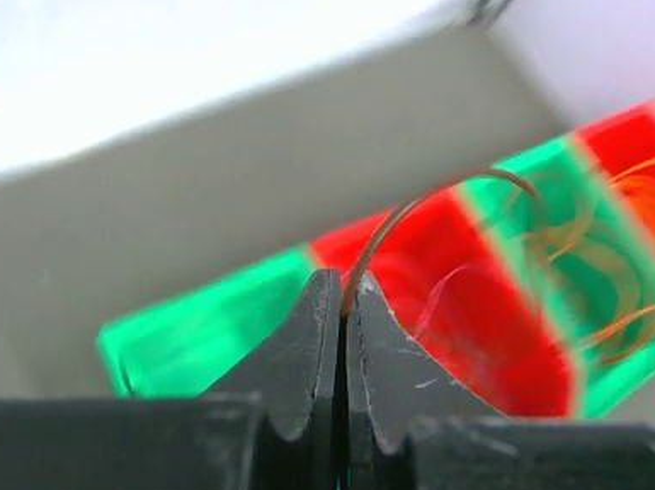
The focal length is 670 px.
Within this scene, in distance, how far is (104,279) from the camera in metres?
0.42

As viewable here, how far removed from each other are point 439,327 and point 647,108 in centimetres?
27.8

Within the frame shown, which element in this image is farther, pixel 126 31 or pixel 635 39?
pixel 635 39

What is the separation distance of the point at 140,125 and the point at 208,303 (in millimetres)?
199

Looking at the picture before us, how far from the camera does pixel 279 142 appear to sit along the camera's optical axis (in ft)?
1.68

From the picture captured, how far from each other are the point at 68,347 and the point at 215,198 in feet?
0.46

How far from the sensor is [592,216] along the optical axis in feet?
1.63

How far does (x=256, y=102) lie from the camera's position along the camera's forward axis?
523 millimetres

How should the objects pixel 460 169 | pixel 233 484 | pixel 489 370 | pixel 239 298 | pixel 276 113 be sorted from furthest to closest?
pixel 460 169
pixel 276 113
pixel 489 370
pixel 239 298
pixel 233 484

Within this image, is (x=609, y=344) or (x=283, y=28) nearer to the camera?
(x=609, y=344)

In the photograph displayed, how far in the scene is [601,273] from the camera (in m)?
0.51

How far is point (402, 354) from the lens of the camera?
3.75 inches

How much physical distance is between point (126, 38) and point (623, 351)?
40.9 centimetres

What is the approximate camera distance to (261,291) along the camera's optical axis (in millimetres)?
376

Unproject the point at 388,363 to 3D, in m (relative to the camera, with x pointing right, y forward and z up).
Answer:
(0.008, 0.092, -0.016)

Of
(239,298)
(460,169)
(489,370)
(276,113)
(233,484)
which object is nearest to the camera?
(233,484)

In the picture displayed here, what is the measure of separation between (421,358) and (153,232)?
14.63 inches

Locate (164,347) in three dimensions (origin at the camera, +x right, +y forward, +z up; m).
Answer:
(-0.088, 0.364, -0.055)

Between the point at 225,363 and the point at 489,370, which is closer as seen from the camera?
the point at 225,363

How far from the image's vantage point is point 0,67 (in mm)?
391

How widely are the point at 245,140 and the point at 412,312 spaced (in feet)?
0.58

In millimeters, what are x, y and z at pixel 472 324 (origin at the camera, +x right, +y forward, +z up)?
(102, 471, -55)

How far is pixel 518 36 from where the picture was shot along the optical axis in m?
0.68
